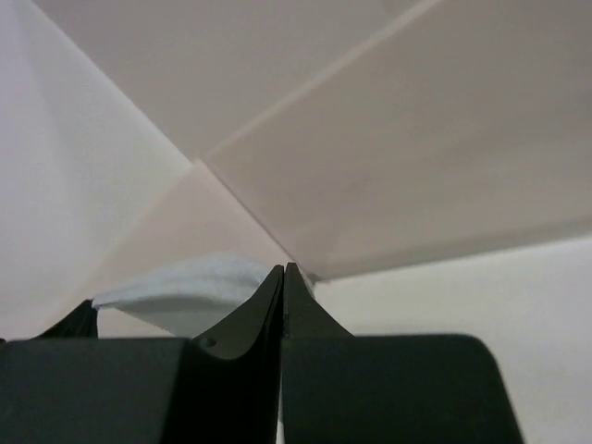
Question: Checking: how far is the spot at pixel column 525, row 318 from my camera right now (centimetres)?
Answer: 66.0cm

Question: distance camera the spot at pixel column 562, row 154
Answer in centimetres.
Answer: 65.5cm

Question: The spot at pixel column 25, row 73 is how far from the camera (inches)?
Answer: 31.9in

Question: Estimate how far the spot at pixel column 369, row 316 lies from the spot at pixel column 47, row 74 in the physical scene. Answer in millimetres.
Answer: 968mm

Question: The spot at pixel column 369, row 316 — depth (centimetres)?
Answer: 91.7cm

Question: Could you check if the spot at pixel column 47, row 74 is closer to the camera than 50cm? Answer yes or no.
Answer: no

